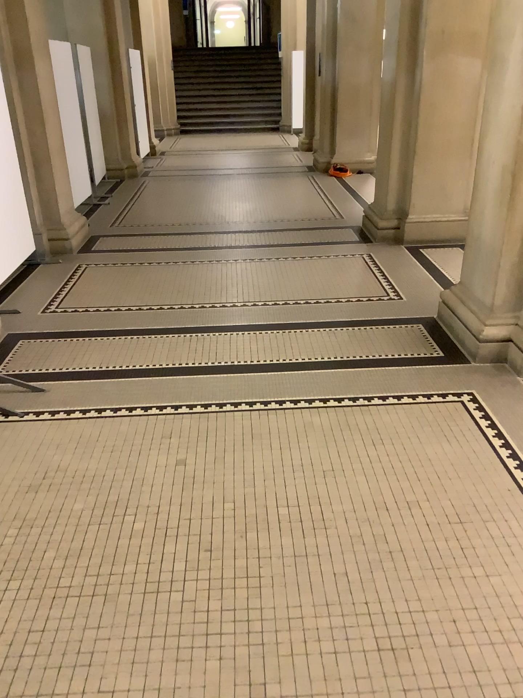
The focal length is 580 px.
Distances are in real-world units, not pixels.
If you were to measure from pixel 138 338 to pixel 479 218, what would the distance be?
2.31 meters

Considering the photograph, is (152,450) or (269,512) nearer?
(269,512)

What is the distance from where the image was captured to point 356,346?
3.73m

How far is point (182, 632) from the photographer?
6.08 feet

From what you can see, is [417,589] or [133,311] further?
[133,311]

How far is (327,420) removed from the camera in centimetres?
297

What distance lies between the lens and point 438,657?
176cm

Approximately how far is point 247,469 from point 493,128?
2336 millimetres

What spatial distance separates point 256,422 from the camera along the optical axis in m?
2.96

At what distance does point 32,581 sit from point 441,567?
145 cm

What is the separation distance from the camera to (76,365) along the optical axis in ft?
11.8

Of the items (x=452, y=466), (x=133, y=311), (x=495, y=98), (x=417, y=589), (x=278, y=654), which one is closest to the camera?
(x=278, y=654)

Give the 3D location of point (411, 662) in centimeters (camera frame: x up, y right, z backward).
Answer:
(-96, 45, -174)

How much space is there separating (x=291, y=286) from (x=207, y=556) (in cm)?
289

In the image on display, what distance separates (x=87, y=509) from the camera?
239 cm

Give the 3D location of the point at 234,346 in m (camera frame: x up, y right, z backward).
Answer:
(-0.03, -0.17, -3.79)

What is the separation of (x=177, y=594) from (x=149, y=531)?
34 cm

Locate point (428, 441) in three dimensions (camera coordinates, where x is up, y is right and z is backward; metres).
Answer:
(-0.48, 0.80, -2.77)

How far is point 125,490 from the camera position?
98.3 inches

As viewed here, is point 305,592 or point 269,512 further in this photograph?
point 269,512

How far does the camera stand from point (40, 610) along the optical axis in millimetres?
1947

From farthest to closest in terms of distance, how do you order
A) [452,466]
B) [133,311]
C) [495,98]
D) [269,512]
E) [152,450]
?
[133,311] > [495,98] > [152,450] > [452,466] > [269,512]

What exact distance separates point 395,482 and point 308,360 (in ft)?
4.00
